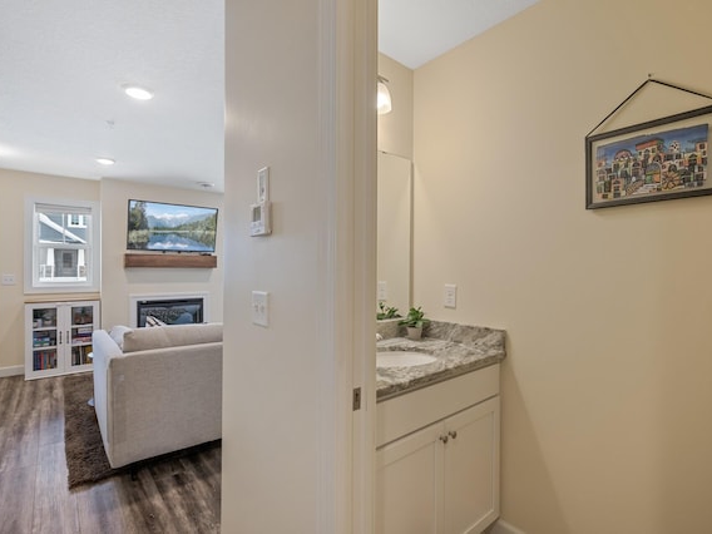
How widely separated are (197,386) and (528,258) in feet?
7.38

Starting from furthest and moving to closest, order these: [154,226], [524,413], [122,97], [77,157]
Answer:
1. [154,226]
2. [77,157]
3. [122,97]
4. [524,413]

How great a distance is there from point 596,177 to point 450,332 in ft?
3.26

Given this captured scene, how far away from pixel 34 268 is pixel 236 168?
4753mm

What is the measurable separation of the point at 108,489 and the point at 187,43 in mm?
2591

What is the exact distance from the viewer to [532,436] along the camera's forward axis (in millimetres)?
1696

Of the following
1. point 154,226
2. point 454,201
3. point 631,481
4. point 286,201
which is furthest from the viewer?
point 154,226

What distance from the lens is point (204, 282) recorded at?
5.67m

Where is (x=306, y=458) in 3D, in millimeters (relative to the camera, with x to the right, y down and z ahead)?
(-136, 525, 1012)

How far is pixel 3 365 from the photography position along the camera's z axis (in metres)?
4.37

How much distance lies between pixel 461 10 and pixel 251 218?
143 cm

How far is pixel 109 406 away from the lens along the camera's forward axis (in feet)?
7.34

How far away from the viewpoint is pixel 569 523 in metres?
1.57

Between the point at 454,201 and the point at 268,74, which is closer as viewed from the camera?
the point at 268,74

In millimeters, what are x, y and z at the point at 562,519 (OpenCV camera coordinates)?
(891, 1091, 1595)

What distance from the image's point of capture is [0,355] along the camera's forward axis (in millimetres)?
4357

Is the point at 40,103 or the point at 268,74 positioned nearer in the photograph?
the point at 268,74

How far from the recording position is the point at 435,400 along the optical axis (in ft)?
4.67

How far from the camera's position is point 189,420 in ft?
8.33

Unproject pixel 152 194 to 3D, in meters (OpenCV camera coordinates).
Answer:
(-2.87, -1.02, 5.18)

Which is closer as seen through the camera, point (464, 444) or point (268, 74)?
point (268, 74)

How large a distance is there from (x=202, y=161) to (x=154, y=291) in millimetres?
2172

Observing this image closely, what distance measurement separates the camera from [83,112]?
9.22 ft
